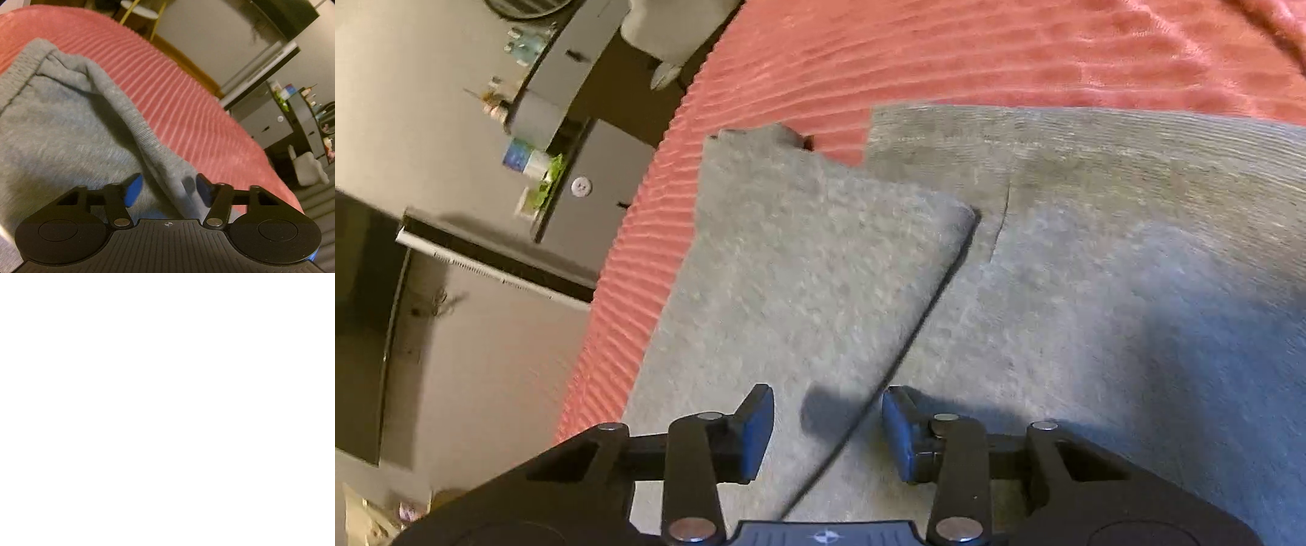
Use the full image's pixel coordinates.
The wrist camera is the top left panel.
<question>Which of the spot at [206, 117] or the spot at [211, 77] is the shorter distance from the camera?</question>
<answer>spot at [206, 117]</answer>
<question>The spot at [211, 77] to the pink blanket located at [188, 101], how far? In mm, please. Digits only.</question>
<answer>1576</answer>
<question>What's the distance from my viewpoint to the pink blanket located at [188, 101]? In mm, please. Digits only.</question>
<answer>280</answer>
